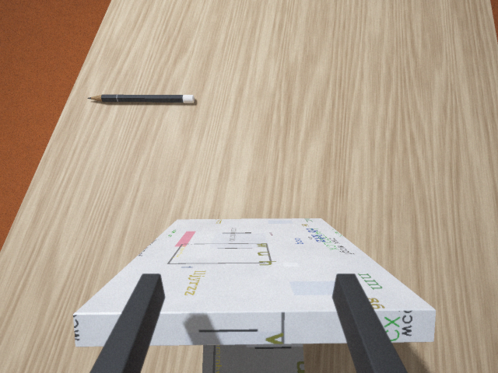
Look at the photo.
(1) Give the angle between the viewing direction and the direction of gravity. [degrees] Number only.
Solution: 19
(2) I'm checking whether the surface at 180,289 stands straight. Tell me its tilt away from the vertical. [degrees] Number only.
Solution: 25
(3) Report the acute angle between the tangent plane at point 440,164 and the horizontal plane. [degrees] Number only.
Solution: 0
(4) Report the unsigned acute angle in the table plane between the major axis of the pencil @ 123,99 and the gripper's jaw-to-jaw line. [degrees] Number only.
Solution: 0
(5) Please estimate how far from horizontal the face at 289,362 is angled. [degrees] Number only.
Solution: 0
